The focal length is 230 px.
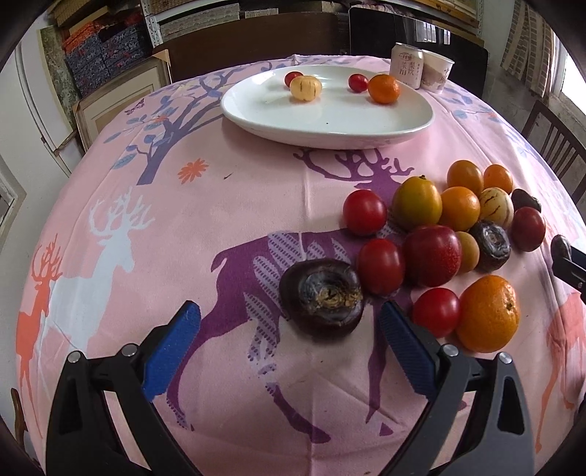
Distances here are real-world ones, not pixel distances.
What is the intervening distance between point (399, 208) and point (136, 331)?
0.195 m

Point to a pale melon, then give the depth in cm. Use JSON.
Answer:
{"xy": [306, 88], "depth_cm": 22.9}

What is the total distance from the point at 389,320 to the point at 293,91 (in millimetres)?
269

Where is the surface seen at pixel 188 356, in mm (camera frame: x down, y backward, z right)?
(68, -111, -60)

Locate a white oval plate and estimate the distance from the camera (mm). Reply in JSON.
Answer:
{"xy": [330, 114], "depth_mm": 230}

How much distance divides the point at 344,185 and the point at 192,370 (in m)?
0.167

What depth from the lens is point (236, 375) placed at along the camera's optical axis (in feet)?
0.345

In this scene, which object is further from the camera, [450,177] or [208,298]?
[450,177]

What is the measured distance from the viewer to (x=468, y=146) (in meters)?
0.207

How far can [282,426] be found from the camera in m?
0.089

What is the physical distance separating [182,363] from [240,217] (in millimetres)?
108

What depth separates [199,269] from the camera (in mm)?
142

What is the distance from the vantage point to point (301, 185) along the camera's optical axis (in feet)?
0.567

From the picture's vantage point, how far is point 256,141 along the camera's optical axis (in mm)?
212

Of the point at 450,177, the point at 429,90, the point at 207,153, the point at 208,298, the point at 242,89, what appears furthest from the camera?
the point at 429,90

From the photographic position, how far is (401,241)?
14.2cm

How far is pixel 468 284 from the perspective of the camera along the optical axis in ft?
0.391

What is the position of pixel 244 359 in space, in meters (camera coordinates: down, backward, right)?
(0.065, -0.110, -0.025)

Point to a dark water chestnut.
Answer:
[322, 298]

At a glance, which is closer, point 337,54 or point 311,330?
point 311,330

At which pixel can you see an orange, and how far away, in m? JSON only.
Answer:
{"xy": [384, 89], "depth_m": 0.225}

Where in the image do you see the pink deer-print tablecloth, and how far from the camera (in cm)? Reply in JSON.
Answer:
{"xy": [227, 220], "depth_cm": 16.2}
